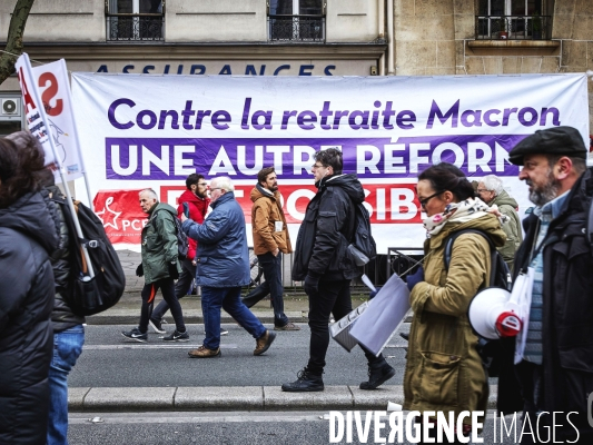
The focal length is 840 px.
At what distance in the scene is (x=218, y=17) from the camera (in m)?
18.2

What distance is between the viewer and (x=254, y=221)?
9736mm

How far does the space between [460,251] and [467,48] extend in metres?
15.3

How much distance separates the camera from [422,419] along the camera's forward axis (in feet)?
12.9

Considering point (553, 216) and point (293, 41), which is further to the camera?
point (293, 41)

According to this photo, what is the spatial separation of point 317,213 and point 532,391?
3.37m

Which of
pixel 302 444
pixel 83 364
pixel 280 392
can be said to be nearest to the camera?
pixel 302 444

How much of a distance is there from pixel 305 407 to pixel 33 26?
14197 mm

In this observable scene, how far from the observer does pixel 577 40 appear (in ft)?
60.7

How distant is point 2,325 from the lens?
2.79m

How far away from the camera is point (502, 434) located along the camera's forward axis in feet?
18.1

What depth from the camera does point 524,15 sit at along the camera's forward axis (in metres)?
18.7

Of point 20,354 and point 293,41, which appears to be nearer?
point 20,354

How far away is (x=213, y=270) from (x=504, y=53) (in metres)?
12.4

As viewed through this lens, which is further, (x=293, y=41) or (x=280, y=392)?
(x=293, y=41)

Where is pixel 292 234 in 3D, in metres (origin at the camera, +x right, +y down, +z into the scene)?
(-0.07, 0.17, 12.25)

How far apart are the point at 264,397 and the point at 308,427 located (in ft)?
2.21

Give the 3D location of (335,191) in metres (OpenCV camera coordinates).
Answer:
(0.30, -0.24, 6.55)

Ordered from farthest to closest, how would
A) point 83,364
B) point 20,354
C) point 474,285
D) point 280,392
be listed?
point 83,364 > point 280,392 > point 474,285 > point 20,354

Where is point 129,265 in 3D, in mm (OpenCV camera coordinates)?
(-3321, 853, 16627)

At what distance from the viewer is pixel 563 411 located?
3114 mm

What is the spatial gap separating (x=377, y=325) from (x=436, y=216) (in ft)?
2.33

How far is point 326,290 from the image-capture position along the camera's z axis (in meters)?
6.57
